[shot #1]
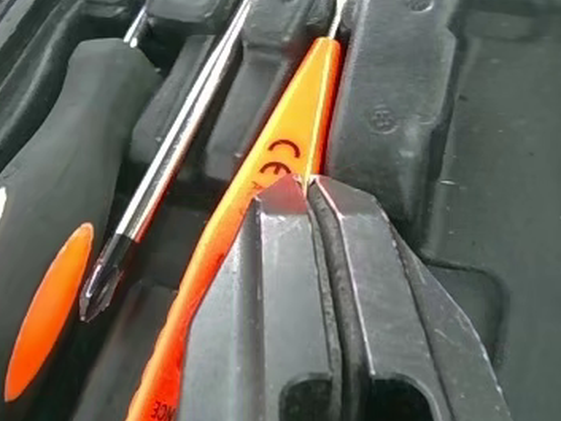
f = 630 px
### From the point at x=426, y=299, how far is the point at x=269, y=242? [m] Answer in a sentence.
The point at x=269, y=242 lies at a distance from the point at x=426, y=299 of about 0.019 m.

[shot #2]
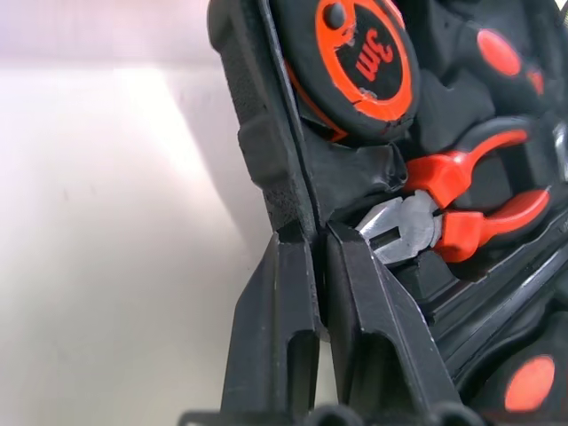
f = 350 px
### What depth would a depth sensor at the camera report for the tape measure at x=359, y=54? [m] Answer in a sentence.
Measured from the camera, the tape measure at x=359, y=54 is 0.104 m away.

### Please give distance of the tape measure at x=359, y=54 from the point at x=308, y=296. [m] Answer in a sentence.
A string stretched from the tape measure at x=359, y=54 to the point at x=308, y=296 would measure 0.076 m.

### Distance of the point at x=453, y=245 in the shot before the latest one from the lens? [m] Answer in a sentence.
Along the camera's viewing axis, the point at x=453, y=245 in the shot before the latest one is 0.115 m out.

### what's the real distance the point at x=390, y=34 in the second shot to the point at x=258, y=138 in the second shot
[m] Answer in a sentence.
The point at x=258, y=138 in the second shot lies at a distance from the point at x=390, y=34 in the second shot of about 0.060 m.

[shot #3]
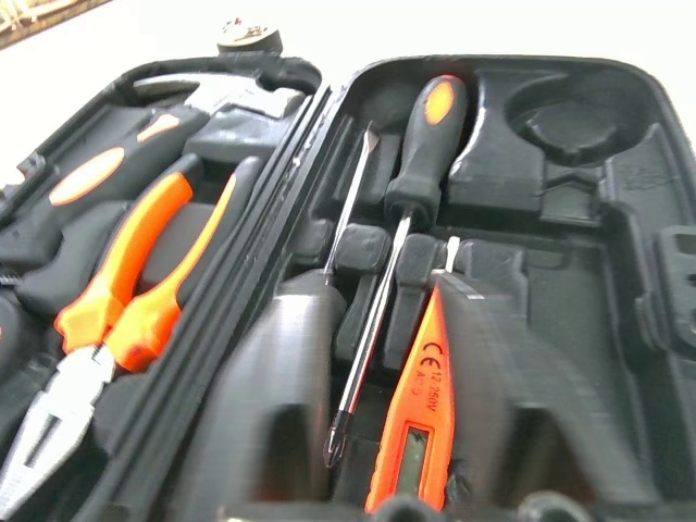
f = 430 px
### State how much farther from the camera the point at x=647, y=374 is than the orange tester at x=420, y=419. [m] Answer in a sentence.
The camera's distance to the point at x=647, y=374 is greater than its distance to the orange tester at x=420, y=419 by 0.022 m.

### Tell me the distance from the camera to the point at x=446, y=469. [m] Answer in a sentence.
The depth of the point at x=446, y=469 is 0.095 m.

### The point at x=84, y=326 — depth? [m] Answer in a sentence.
From the lens, the point at x=84, y=326 is about 0.146 m away.

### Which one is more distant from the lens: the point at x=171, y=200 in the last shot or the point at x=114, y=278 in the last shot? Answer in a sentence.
Of the point at x=171, y=200 in the last shot and the point at x=114, y=278 in the last shot, the one farther from the camera is the point at x=171, y=200 in the last shot.

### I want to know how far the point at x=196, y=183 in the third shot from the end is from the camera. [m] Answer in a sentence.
The distance from the camera to the point at x=196, y=183 in the third shot from the end comes out to 0.117 m.

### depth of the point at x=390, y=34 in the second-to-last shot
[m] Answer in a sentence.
In camera coordinates, the point at x=390, y=34 in the second-to-last shot has a depth of 0.114 m.

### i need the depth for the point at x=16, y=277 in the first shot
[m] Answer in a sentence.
Relative to the camera, the point at x=16, y=277 in the first shot sits at a depth of 0.101 m.

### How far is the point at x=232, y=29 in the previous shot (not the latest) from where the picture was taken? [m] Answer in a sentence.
The point at x=232, y=29 in the previous shot (not the latest) has a depth from the camera of 0.090 m.

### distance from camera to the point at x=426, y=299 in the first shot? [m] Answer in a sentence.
Along the camera's viewing axis, the point at x=426, y=299 in the first shot is 0.071 m out.

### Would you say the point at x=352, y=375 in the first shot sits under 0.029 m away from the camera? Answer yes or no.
no

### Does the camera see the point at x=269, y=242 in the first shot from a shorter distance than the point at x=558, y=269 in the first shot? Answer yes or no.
yes

